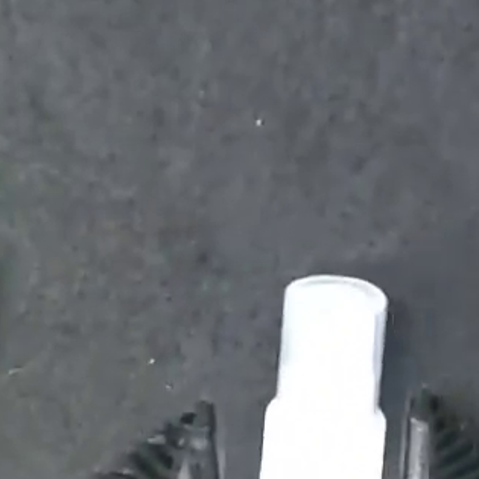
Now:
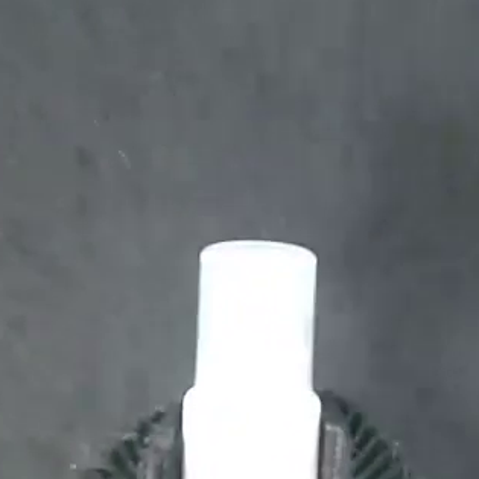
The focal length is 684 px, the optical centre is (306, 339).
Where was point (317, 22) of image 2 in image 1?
out of view
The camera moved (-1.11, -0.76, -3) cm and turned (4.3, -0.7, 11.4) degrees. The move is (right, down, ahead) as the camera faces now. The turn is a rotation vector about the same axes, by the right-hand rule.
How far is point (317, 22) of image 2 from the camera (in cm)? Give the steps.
Same point in image 1: out of view, so can't triangulate
Depth by eye: about 12.9 cm
